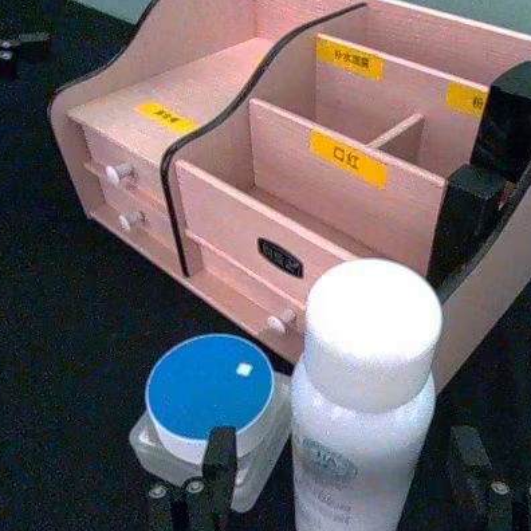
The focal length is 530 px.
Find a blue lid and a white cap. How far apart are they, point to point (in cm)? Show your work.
Blue lid: pixel (208, 404), depth ≈ 21.7 cm
White cap: pixel (372, 330), depth ≈ 12.9 cm
Difference in the image plane ≈ 7.0 cm
Depth difference = 21.7 - 12.9 = 8.8 cm
Total distance = √(difference in the image plane² + depth difference²) = √(7.0² + 8.8²) = 11.2 cm
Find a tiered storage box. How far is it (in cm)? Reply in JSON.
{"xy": [228, 216], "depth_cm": 27.4}
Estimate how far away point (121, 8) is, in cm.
68.9
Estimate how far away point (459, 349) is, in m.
0.270
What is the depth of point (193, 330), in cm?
31.6
